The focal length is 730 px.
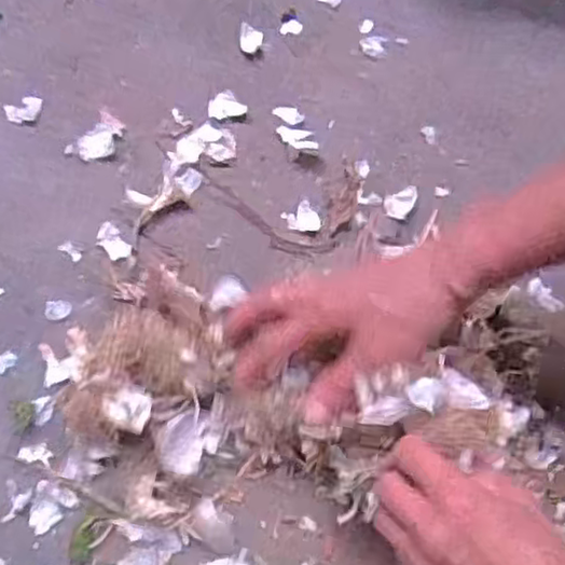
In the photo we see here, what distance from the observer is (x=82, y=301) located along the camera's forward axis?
1.729ft

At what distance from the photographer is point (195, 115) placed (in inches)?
23.73

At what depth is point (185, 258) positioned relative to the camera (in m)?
0.55

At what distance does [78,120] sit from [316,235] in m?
0.21

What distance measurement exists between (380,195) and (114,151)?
20.9 cm

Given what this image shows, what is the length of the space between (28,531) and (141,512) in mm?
81

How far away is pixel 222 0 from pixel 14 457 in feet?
1.33

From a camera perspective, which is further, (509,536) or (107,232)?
(107,232)

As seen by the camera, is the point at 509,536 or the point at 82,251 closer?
the point at 509,536

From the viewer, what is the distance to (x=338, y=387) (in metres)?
0.43

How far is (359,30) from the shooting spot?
2.100ft

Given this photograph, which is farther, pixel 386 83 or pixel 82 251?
pixel 386 83

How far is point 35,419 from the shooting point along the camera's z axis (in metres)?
0.49

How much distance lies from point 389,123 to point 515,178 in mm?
107

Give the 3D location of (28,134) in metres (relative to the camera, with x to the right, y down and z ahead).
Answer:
(-0.201, -0.116, 0.583)

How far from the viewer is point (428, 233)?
22.62 inches

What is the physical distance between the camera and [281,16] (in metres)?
0.64

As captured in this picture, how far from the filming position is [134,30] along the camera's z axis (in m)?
0.62

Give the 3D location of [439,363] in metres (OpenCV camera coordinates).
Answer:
(0.090, 0.048, 0.429)

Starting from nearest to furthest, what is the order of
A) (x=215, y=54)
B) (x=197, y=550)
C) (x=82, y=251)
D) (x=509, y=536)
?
(x=509, y=536) < (x=197, y=550) < (x=82, y=251) < (x=215, y=54)

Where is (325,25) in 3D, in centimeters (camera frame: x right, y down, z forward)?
(3.4, -21.1, 63.9)

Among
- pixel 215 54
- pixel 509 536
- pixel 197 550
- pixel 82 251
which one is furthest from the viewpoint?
pixel 215 54

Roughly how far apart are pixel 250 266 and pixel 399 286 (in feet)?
0.53
